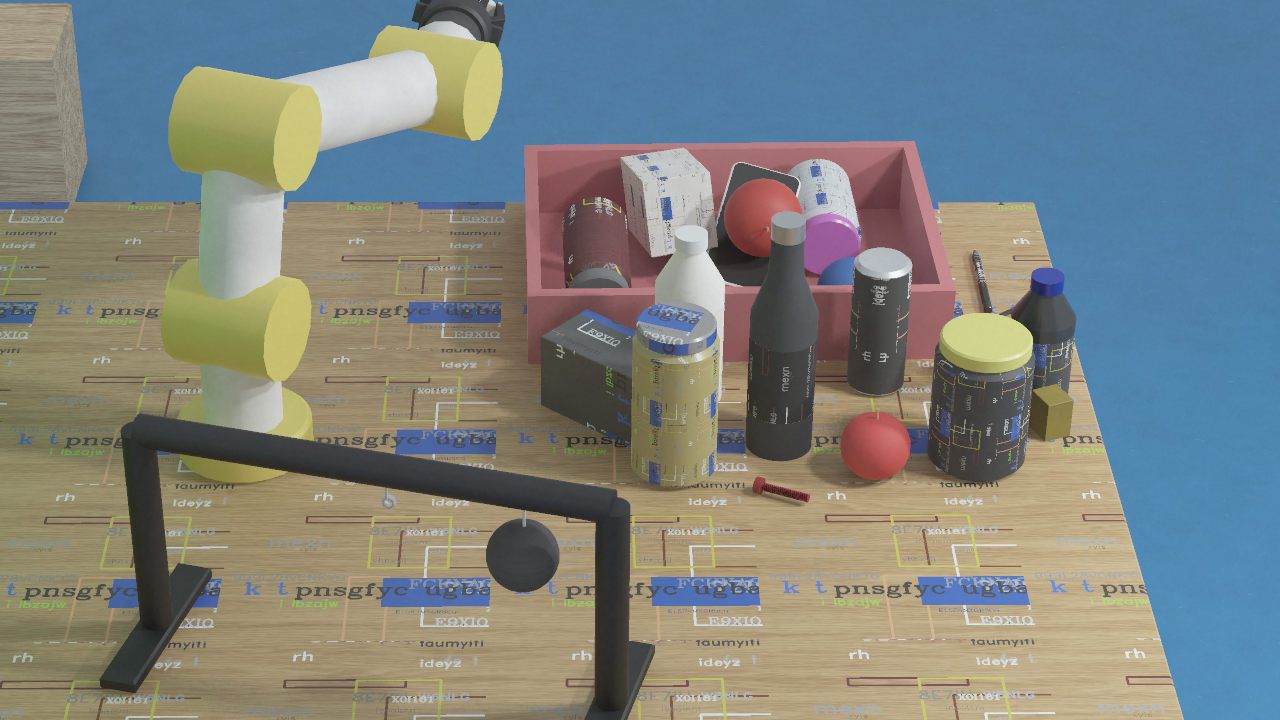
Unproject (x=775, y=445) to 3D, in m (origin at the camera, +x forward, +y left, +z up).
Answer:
(2.491, -0.121, -0.076)

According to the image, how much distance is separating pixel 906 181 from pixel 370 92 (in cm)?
63.7

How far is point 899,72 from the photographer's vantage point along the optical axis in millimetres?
4679

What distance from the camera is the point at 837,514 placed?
95.74 inches

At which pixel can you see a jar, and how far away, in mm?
[827, 214], 2740 mm

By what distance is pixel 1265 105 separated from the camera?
4.593m

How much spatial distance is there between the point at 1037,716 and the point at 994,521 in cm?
26.4

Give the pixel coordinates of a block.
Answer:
(1051,412)

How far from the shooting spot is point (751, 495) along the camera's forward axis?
2.455 metres

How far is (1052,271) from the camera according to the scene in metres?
2.522

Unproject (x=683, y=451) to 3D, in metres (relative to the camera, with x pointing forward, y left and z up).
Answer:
(2.434, -0.038, -0.080)

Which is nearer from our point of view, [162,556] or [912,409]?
[162,556]

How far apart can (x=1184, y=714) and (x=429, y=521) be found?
3.967 ft

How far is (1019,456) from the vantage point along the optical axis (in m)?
2.475

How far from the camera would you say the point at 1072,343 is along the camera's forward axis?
2538 mm

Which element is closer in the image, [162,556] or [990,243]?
[162,556]

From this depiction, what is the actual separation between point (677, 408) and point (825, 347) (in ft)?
0.898

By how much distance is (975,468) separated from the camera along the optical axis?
8.077 ft

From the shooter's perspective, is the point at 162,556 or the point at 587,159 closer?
the point at 162,556
